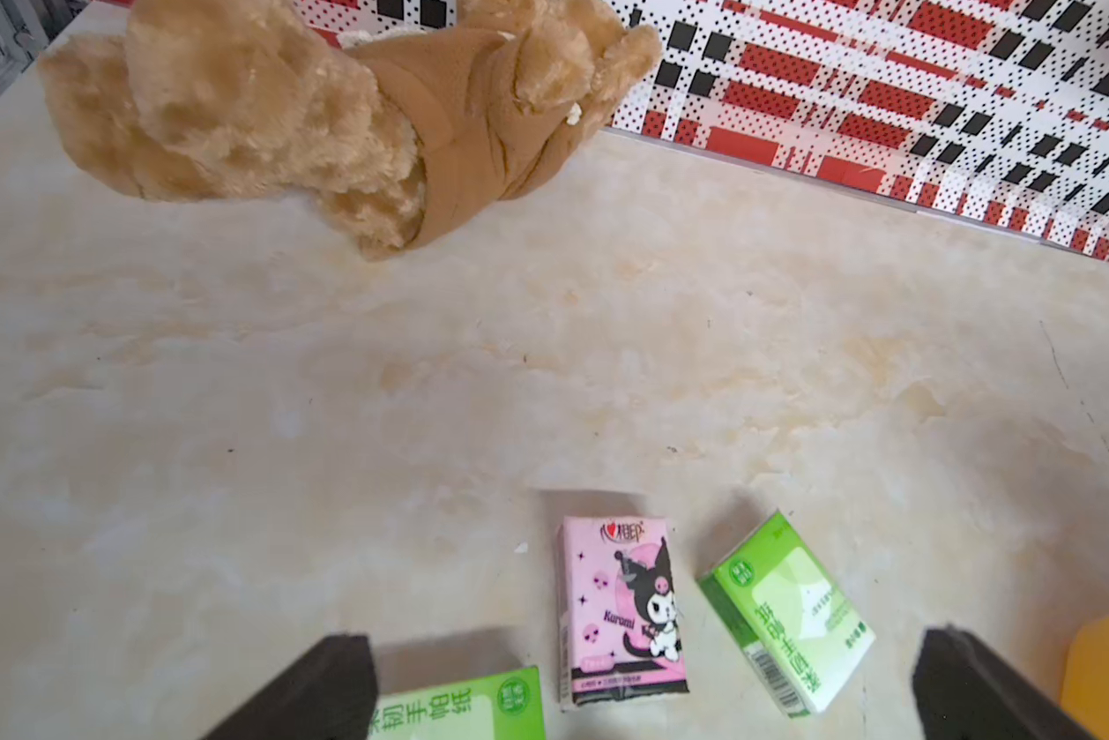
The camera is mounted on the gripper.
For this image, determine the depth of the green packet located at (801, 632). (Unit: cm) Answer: roughly 28.0 centimetres
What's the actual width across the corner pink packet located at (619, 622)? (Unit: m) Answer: roughly 0.053 metres
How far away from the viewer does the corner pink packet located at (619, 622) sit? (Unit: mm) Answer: roughly 259 millimetres
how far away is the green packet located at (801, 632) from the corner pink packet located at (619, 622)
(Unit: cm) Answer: roughly 8.9 centimetres
